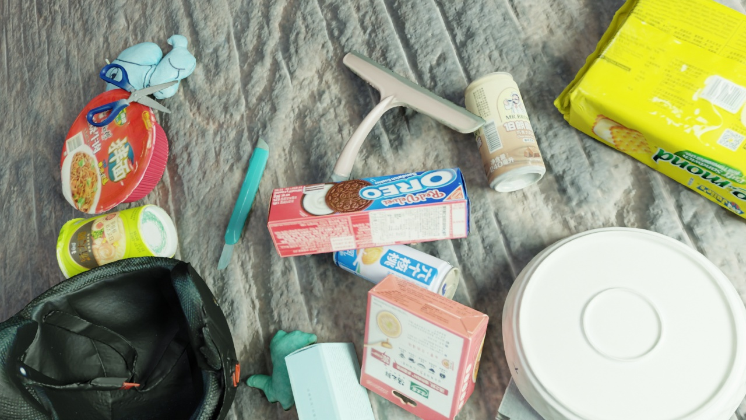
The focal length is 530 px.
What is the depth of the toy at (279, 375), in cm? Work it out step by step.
Opposite edges: (296, 330), (270, 402)
True span ~ 9.1 cm
Span in the image = sqrt((296 - 270)**2 + (402 - 330)**2) = 77 px
Depth = focal length * true span / span in the image = 530 * 9.1 / 77 = 62.6 cm
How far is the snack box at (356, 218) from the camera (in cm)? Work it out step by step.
Opposite edges: (267, 224), (469, 202)
True span ~ 21.6 cm
Span in the image = sqrt((469 - 267)**2 + (224 - 202)**2) = 203 px
Depth = focal length * true span / span in the image = 530 * 21.6 / 203 = 56.4 cm
